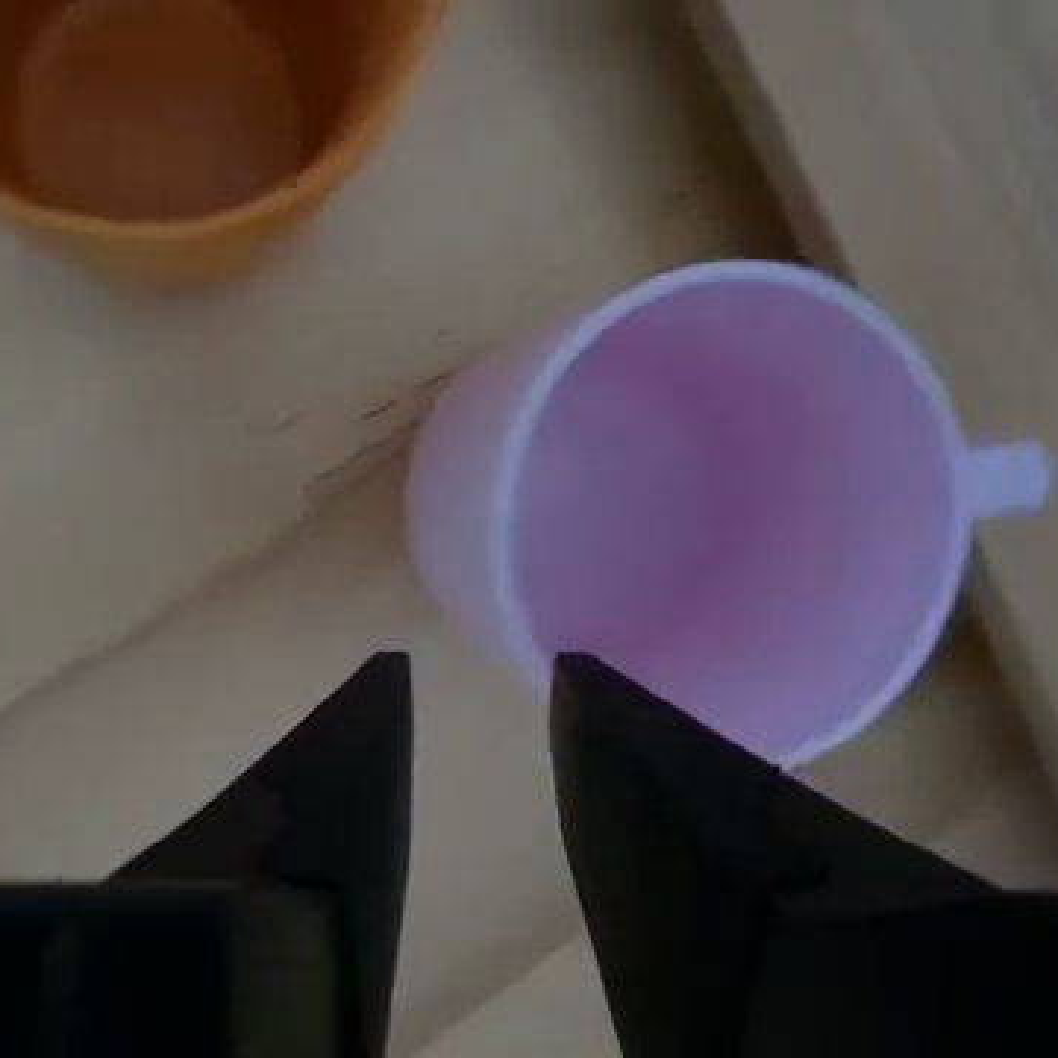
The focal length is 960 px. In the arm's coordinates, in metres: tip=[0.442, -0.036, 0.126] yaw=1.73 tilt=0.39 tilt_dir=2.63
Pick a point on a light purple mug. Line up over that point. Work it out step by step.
Light purple mug: at (700, 483)
Going straight down, the gripper lands at: (306, 590)
Gap right in the image ≈ 0.099 m
Gap up in the image ≈ 0.027 m
Image right, in the arm's axes = (cos(yaw), sin(yaw)) = (cos(1.73), sin(1.73)) = (-0.159, 0.987)
Image up, in the arm's axes = (-sin(yaw), cos(yaw)) = (-0.987, -0.159)
Move = gap right × image right + gap up × image up = 0.099 × (-0.159, 0.987) + 0.027 × (-0.987, -0.159) = (-0.042, 0.093) m
Goal = tip + move = (0.442, -0.036) + (-0.042, 0.093) = (0.400, 0.057) m
Distance to move = √((-0.042)² + 0.093²) = 0.102 m
Lined up before the move (within 0.02 m)? 0.102 ≥ 0.02, so no
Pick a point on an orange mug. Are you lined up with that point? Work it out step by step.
Orange mug: at (151, 127)
Going straight down, the gripper lands at: (306, 590)
Gap right in the image ≈ -0.037 m
Gap up in the image ≈ 0.110 m
Image right, in the arm's axes = (cos(yaw), sin(yaw)) = (cos(1.73), sin(1.73)) = (-0.159, 0.987)
Image up, in the arm's axes = (-sin(yaw), cos(yaw)) = (-0.987, -0.159)
Move = gap right × image right + gap up × image up = -0.037 × (-0.159, 0.987) + 0.110 × (-0.987, -0.159) = (-0.103, -0.054) m
Goal = tip + move = (0.442, -0.036) + (-0.103, -0.054) = (0.339, -0.090) m
Distance to move = √((-0.103)² + (-0.054)²) = 0.116 m
Lined up (within 0.02 m)? 0.116 ≥ 0.02, so no
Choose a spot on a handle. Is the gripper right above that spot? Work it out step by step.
Handle: at (1009, 468)
Going straight down, the gripper lands at: (306, 590)
Gap right in the image ≈ 0.161 m
Gap up in the image ≈ 0.030 m
Image right, in the arm's axes = (cos(yaw), sin(yaw)) = (cos(1.73), sin(1.73)) = (-0.159, 0.987)
Image up, in the arm's axes = (-sin(yaw), cos(yaw)) = (-0.987, -0.159)
Move = gap right × image right + gap up × image up = 0.161 × (-0.159, 0.987) + 0.030 × (-0.987, -0.159) = (-0.055, 0.154) m
Goal = tip + move = (0.442, -0.036) + (-0.055, 0.154) = (0.387, 0.118) m
Distance to move = √((-0.055)² + 0.154²) = 0.164 m
Lined up (within 0.02 m)? 0.164 ≥ 0.02, so no
